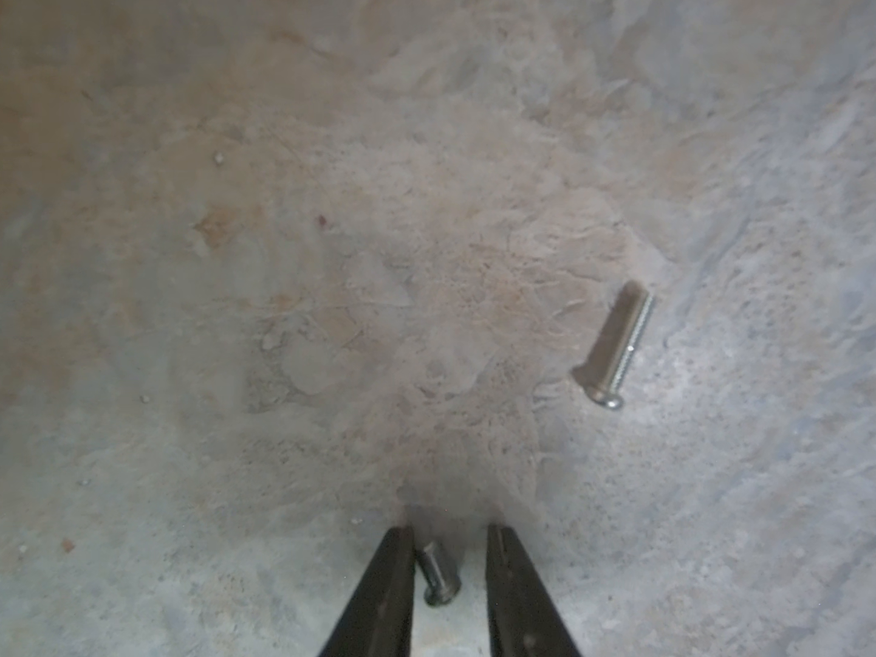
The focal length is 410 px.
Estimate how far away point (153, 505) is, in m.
0.091
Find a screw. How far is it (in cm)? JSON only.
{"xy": [437, 572], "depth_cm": 9.0}
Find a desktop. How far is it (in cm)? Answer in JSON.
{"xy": [264, 180], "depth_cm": 7.5}
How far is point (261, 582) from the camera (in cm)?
9.5
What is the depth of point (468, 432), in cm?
8.4
